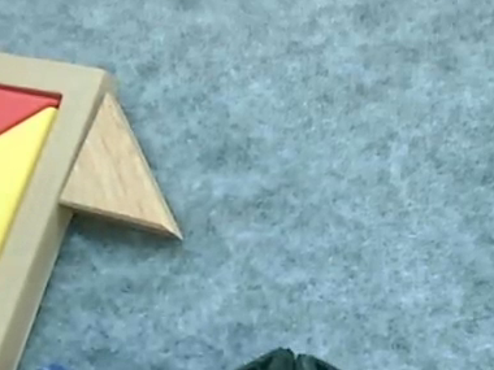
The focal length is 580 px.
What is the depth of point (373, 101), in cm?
16.2
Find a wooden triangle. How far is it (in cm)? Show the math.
Position in the image: (111, 183)
Edge pixels: (63, 204), (147, 163)
Size in pixels = √((147 - 63)² + (204 - 163)²) = 93 px
Physical size ≈ 2.4 cm
Distance from the camera = focal length · physical size / size in pixels = 580 · 2.4 / 93 = 15.0 cm
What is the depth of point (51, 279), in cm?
16.0
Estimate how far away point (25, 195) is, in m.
0.16
